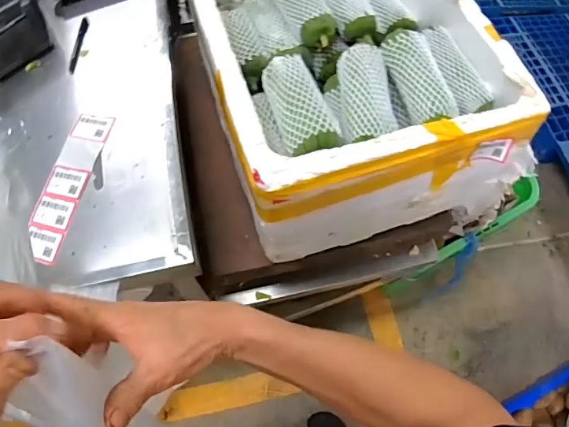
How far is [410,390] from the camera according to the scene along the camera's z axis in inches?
13.13

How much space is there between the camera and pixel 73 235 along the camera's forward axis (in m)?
0.67

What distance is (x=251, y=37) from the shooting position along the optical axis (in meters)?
0.86

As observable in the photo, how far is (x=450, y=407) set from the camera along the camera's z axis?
329 mm

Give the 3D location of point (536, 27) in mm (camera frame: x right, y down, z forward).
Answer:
(1034, -792, 1724)

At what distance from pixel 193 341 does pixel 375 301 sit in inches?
45.51

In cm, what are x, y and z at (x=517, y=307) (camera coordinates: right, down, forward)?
(72.7, 29.3, 137.2)

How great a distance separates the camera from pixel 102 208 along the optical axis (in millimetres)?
681

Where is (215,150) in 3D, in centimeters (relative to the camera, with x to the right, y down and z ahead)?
(-13.9, -12.6, 95.8)

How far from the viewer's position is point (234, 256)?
0.85 metres

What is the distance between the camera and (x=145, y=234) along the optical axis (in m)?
0.64

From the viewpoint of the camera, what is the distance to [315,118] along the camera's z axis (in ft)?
2.24

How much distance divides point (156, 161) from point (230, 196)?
0.24 m

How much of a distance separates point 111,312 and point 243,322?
0.09 m

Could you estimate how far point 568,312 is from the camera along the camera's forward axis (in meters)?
1.38
